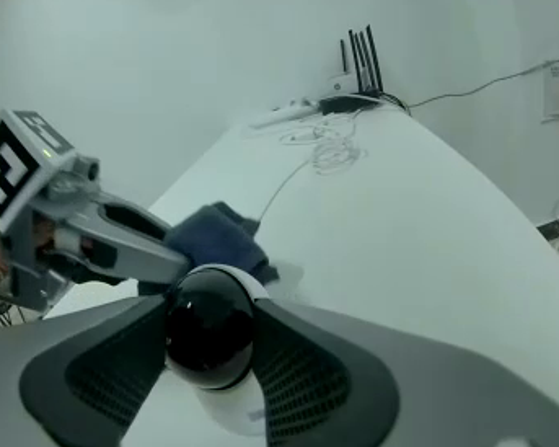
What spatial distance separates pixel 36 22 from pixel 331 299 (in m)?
1.753

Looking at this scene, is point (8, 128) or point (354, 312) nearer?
point (8, 128)

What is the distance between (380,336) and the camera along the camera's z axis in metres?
0.080

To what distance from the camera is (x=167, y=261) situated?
6.54 inches

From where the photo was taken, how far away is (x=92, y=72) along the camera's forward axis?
827mm

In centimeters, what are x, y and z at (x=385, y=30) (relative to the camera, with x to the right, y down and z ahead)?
(41.8, -65.0, 72.0)

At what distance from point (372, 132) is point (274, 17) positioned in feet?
1.998

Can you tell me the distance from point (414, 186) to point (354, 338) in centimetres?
31.9

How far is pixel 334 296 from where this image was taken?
241mm

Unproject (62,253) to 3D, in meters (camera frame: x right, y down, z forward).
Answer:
(-0.149, 0.028, 0.133)

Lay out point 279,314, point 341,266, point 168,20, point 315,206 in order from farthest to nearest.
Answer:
1. point 168,20
2. point 315,206
3. point 341,266
4. point 279,314

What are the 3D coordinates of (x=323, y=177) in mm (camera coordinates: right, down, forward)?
(77, -78, 428)

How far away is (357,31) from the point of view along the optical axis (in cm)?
73.8

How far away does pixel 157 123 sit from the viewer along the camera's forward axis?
988 millimetres

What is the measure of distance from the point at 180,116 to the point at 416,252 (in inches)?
41.03

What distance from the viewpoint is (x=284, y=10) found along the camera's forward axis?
2.314 feet

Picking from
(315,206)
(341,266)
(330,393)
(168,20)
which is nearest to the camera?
(330,393)

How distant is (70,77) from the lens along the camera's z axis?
0.831 m

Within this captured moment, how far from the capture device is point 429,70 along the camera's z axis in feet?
2.531

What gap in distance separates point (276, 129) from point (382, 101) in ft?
1.069

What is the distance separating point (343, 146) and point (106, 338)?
0.519m

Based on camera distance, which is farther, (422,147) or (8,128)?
(422,147)

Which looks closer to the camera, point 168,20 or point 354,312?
point 354,312
